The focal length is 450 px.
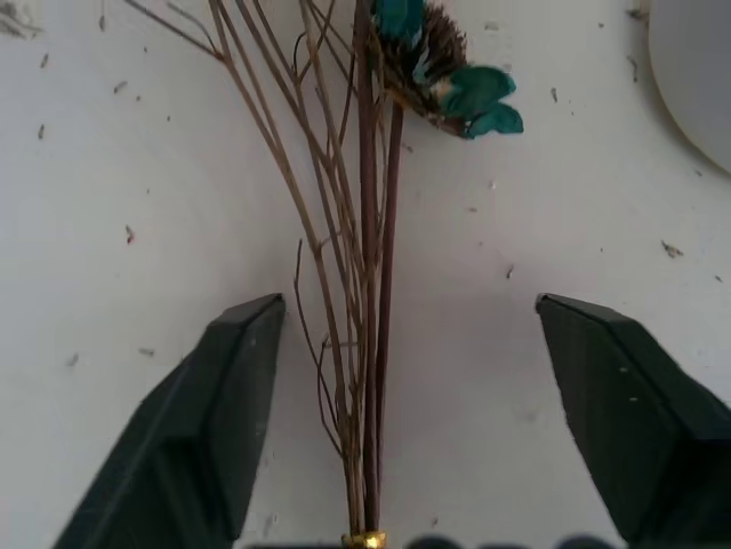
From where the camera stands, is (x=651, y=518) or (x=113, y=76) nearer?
(x=651, y=518)

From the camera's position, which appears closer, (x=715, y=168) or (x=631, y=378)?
(x=631, y=378)

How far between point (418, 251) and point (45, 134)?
0.101m

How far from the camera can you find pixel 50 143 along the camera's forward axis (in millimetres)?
115

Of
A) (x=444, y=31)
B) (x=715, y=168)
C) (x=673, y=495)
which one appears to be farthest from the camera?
(x=715, y=168)

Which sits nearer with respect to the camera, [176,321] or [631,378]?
[631,378]

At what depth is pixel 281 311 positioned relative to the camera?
10.4 cm

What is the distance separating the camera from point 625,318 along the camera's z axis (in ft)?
0.264

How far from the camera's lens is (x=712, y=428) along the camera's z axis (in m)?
0.061

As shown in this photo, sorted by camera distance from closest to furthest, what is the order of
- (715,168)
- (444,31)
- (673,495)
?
(673,495) → (444,31) → (715,168)

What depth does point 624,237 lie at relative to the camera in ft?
0.392

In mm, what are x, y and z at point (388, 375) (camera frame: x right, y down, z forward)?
(6, 23, 106)

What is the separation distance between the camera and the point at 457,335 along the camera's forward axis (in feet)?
0.362

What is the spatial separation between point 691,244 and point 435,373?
8.0 centimetres

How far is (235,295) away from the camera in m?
0.110

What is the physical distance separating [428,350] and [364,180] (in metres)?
0.043

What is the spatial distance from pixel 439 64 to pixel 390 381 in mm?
74

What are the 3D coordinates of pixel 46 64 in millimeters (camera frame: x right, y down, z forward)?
(-84, -56, 117)

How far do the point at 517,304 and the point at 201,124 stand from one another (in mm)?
92

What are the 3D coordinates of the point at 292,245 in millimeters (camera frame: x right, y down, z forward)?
(-18, -8, 111)

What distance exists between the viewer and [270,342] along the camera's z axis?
94 mm

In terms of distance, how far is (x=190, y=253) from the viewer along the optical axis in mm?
111

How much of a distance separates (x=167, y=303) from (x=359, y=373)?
0.165 ft
